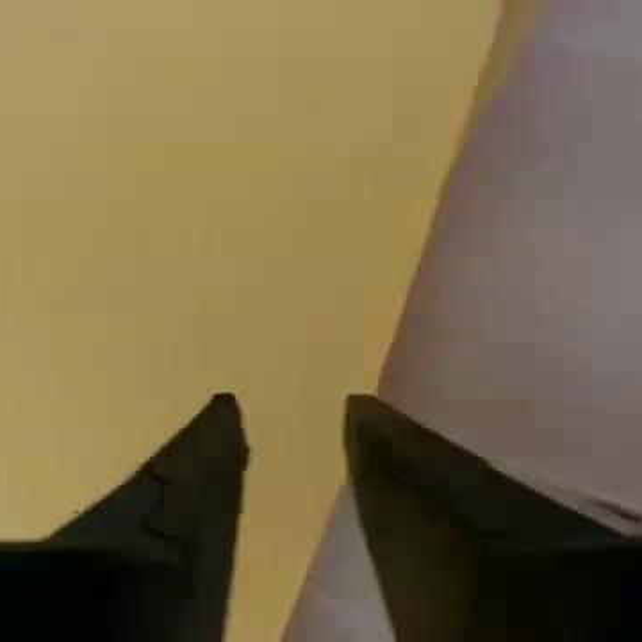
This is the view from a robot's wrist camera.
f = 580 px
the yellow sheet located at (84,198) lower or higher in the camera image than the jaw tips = higher
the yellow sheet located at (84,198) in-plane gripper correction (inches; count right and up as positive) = [-2.4, 1.2]
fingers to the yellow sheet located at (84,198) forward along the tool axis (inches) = 3.3
